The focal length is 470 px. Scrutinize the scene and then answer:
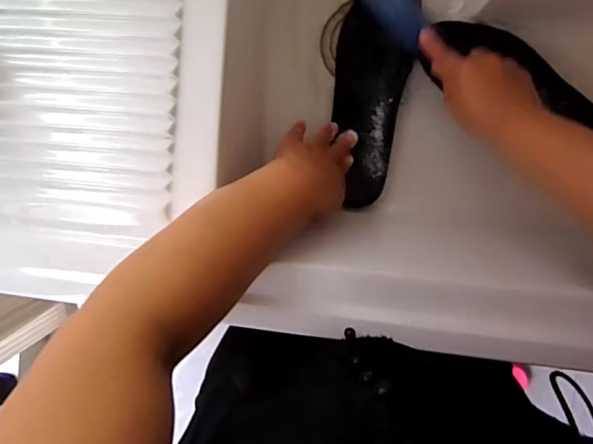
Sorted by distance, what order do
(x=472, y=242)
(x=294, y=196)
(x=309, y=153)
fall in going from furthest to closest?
(x=472, y=242), (x=309, y=153), (x=294, y=196)

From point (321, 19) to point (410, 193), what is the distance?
0.23 meters

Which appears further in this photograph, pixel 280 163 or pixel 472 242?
pixel 472 242

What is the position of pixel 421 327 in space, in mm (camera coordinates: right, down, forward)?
(98, 81, 406)

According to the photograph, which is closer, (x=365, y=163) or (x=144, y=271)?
(x=144, y=271)

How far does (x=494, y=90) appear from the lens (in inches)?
18.20

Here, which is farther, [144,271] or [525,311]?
[525,311]

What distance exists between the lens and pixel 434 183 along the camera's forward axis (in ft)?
1.84

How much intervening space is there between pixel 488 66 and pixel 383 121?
128 mm

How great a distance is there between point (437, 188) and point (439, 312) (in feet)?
0.61

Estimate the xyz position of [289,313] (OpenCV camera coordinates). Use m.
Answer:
(-0.008, 0.073, 0.406)

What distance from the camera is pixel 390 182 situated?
0.57 metres

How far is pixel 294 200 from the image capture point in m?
0.40

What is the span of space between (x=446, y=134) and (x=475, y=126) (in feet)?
0.25

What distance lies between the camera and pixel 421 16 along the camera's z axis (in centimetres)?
53.3

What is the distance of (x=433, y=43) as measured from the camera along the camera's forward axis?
1.652 ft

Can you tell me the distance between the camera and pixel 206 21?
0.39 metres

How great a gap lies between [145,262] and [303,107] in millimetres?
336

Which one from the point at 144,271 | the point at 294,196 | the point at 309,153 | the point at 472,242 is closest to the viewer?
the point at 144,271

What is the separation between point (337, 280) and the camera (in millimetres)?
417

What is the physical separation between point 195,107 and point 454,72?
259mm

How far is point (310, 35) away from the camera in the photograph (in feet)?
1.84

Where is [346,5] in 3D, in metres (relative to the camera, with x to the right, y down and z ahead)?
(0.059, -0.262, 0.549)
